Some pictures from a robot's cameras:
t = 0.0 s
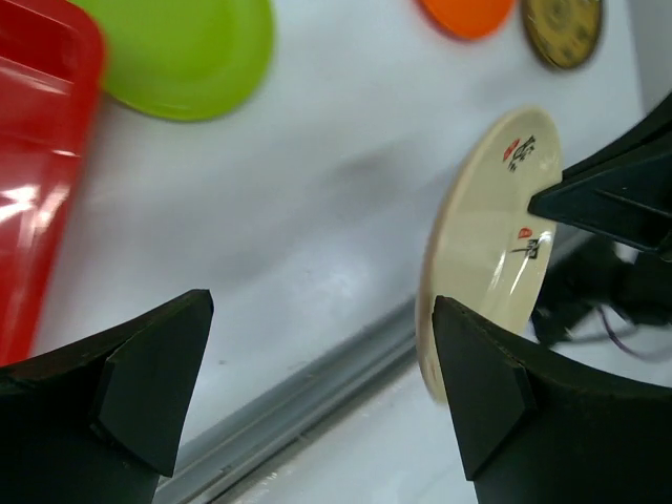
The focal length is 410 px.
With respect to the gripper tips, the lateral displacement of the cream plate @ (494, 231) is 3.8 inches to the right.
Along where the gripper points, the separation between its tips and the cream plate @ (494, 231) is 3.1 inches.
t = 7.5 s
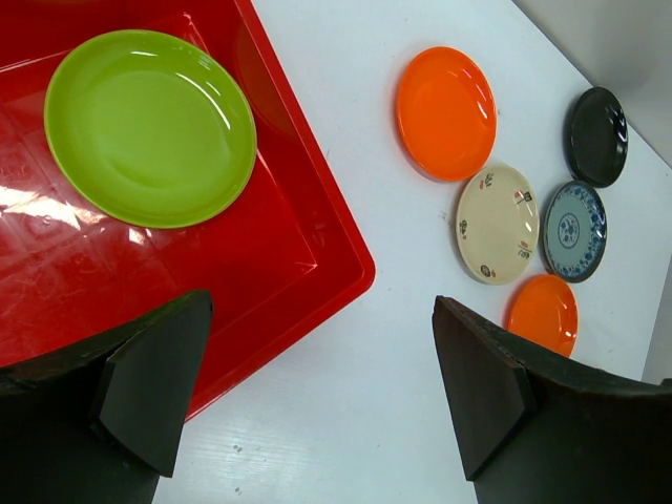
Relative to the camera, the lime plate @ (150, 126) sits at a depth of 12.7 inches.
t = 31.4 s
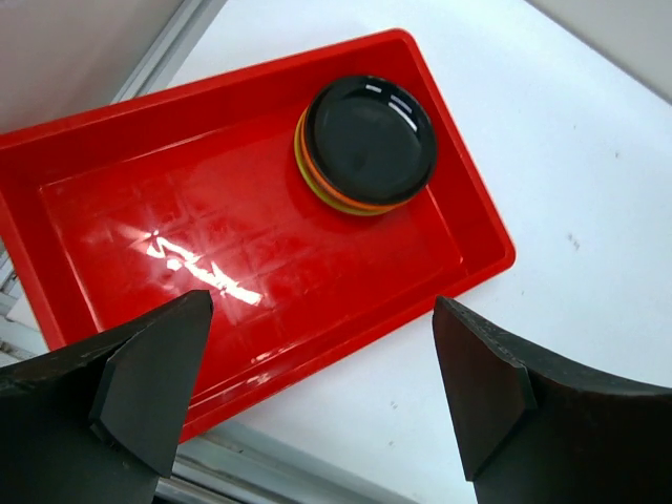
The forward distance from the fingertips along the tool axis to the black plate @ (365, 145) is 11.3 inches.
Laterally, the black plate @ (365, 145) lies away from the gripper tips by 1.4 inches to the right.
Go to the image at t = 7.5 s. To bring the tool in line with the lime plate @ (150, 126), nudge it left.
